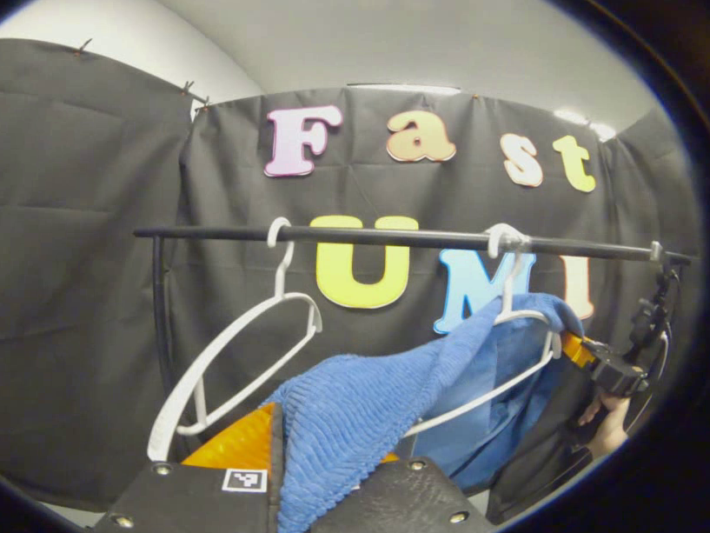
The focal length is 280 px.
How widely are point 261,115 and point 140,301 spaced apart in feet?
3.114

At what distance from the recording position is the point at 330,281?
892mm

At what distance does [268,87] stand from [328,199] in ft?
8.102

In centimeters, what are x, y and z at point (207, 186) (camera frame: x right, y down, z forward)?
(-53.7, -34.3, 88.4)

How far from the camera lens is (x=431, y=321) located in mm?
909

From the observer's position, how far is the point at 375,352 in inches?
35.07

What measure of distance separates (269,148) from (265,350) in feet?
2.745

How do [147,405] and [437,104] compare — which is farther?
[437,104]

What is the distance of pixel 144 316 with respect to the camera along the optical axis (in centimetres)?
73.1

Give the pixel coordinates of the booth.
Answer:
[393,19]

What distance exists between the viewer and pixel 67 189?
1.464 ft

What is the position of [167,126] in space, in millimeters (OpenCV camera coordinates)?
(-754, -688, 830)

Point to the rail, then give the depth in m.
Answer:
(410, 239), 0.280 m

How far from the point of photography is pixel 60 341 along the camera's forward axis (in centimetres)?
41.4

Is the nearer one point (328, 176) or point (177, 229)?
point (177, 229)

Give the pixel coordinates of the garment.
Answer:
(341, 419)

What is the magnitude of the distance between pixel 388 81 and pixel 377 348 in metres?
2.783

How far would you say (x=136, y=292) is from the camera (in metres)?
0.710

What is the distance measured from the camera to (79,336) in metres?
0.483

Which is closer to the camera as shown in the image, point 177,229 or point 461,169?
point 177,229
